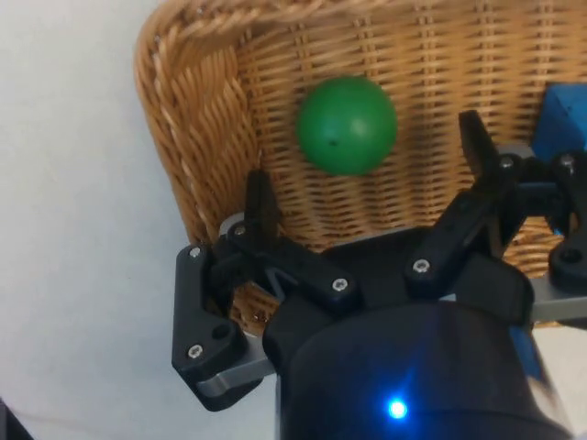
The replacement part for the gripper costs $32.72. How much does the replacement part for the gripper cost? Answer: $32.72
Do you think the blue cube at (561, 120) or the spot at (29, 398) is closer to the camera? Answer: The blue cube at (561, 120) is nearer the lens.
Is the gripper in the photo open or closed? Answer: It is open
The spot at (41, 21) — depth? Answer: 10.4 in, roughly.
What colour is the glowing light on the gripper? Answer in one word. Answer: Blue
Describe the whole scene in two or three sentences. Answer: A black robotic gripper reaches over a woven wicker basket that rests on a white surface. Inside the basket are a smooth green ball and a blue block-like object, which is partly cut off at the right edge.
